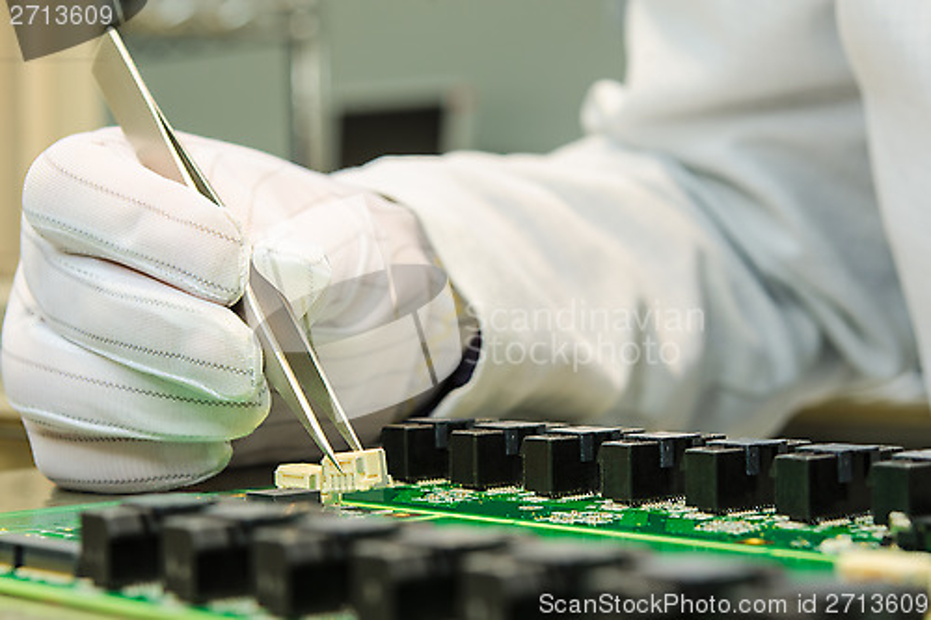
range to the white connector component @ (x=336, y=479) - 42.9 cm
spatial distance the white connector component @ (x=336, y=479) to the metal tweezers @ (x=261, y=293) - 5.0 cm
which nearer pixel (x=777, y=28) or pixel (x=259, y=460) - Pixel (x=259, y=460)
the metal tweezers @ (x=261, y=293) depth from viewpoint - 44.6 cm
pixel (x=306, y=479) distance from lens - 42.0 cm
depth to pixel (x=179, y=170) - 45.0 cm
